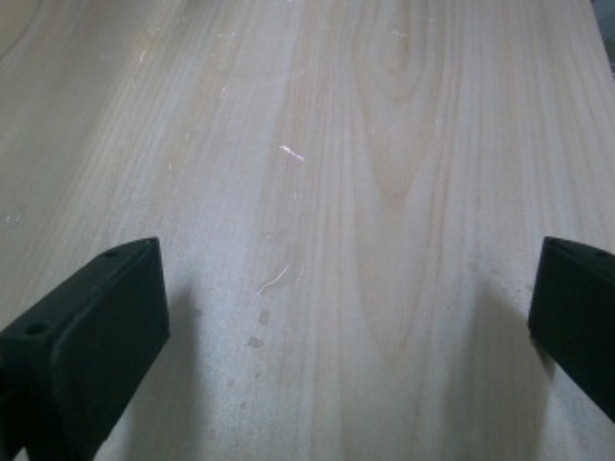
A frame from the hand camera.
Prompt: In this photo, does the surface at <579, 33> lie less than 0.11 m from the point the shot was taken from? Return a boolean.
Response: false

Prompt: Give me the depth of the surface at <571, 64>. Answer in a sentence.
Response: The surface at <571, 64> is at a depth of 0.143 m.

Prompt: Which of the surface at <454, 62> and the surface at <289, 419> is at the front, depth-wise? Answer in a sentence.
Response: Comparing the surface at <454, 62> and the surface at <289, 419>, the smaller distance from the camera belongs to the surface at <289, 419>.

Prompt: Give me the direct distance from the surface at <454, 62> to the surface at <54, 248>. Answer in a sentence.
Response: The straight-line distance between the surface at <454, 62> and the surface at <54, 248> is 0.136 m.

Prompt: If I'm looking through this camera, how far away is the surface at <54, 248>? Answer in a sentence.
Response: The depth of the surface at <54, 248> is 0.108 m.

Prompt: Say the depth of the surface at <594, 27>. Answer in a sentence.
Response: Measured from the camera, the surface at <594, 27> is 0.152 m away.

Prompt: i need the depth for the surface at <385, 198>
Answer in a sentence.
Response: The estimated depth of the surface at <385, 198> from the camera is 0.116 m.

